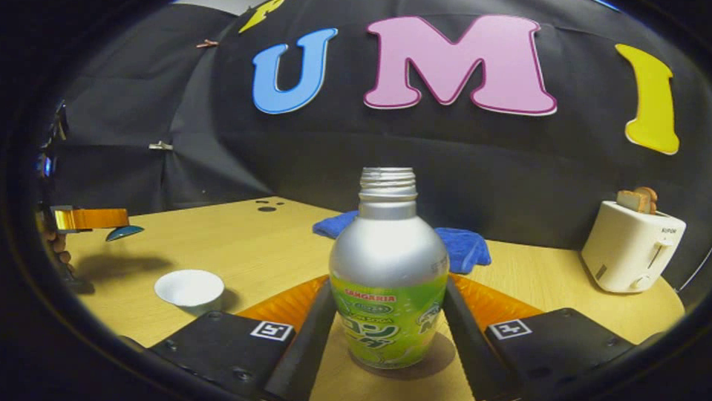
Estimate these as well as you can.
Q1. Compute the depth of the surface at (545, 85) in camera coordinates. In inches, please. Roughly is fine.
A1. 9 in

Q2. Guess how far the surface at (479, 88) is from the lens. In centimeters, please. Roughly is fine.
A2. 32 cm

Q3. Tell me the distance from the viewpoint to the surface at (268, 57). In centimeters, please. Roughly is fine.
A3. 52 cm

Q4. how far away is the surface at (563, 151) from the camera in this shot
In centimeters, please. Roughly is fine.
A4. 27 cm

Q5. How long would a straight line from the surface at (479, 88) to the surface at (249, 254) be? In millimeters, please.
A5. 537 mm

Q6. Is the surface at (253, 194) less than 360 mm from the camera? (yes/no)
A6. No

